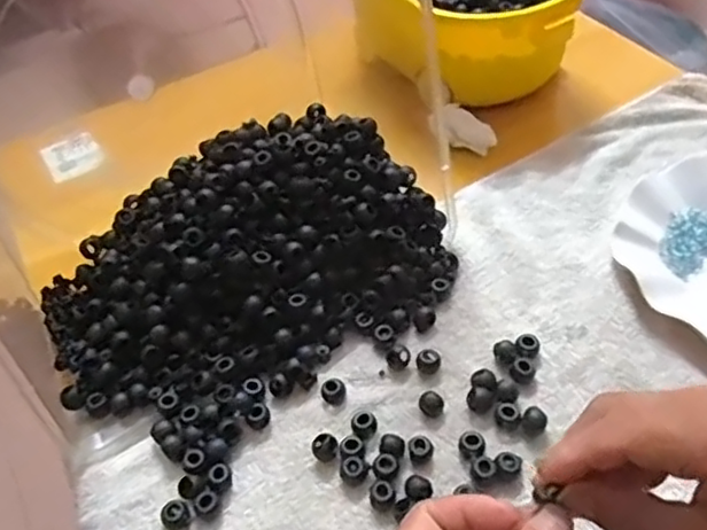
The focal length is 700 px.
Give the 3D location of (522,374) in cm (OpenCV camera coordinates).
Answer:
(10.5, 6.8, 44.2)

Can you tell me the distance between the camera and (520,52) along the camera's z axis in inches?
22.69

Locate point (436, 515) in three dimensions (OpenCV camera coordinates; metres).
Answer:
(0.037, 0.113, 0.322)

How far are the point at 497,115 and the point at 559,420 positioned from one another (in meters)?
0.355

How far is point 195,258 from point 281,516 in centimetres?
16.7

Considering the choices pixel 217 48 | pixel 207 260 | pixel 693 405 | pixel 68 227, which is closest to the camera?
pixel 693 405

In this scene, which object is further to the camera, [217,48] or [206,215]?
[217,48]

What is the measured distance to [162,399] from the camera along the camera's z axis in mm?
437

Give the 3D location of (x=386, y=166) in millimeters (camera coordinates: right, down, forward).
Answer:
(23, -69, 496)

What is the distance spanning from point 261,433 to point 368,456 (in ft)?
0.224

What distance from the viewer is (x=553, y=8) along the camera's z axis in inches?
21.44

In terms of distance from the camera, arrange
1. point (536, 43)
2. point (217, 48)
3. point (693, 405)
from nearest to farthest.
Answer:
point (693, 405) → point (536, 43) → point (217, 48)

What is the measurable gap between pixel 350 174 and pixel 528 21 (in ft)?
0.652

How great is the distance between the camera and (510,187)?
559mm

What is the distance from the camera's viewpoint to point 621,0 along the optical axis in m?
1.307

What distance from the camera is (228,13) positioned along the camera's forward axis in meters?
1.323

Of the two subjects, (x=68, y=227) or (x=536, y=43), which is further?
(x=536, y=43)

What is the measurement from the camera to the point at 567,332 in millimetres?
467

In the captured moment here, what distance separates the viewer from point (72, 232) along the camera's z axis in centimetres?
50.5

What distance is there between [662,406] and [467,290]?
215 mm

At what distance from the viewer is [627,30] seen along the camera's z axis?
129.5 cm

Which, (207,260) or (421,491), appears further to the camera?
(207,260)

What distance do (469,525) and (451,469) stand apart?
0.094 metres
